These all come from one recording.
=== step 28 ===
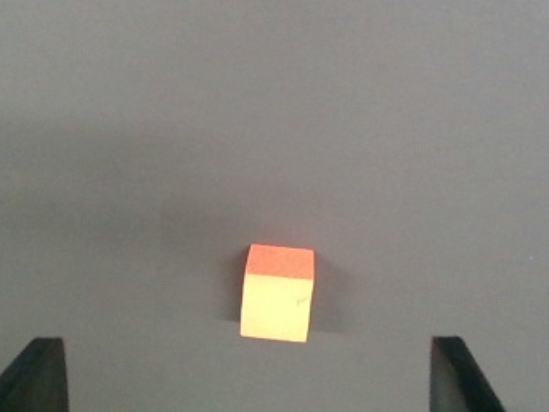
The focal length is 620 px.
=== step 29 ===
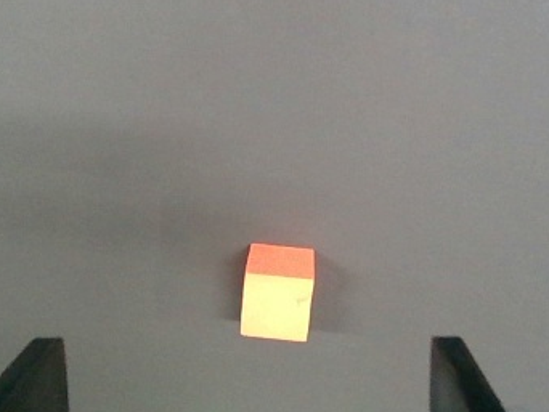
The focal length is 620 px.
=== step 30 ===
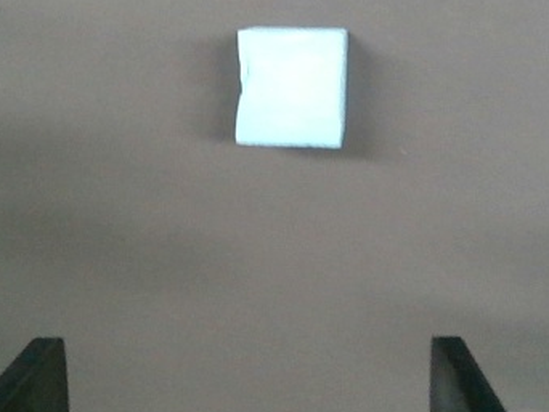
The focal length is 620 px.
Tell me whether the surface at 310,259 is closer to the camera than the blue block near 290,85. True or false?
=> False
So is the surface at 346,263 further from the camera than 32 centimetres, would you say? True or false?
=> True
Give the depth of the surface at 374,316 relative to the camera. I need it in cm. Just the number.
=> 42.8
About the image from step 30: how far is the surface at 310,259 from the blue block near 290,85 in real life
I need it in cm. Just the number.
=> 12.2
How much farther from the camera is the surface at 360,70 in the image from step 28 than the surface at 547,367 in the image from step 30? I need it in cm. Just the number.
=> 10.4
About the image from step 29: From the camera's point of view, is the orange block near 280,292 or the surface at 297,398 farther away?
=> surface at 297,398
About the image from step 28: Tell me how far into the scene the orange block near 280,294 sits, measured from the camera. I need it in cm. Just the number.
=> 55.1
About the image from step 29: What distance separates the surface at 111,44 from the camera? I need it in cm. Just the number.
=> 53.4
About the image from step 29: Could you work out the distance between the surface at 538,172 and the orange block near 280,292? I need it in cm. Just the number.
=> 25.6
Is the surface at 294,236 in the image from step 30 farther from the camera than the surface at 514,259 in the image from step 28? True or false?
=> False
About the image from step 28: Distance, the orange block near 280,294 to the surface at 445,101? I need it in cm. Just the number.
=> 22.2
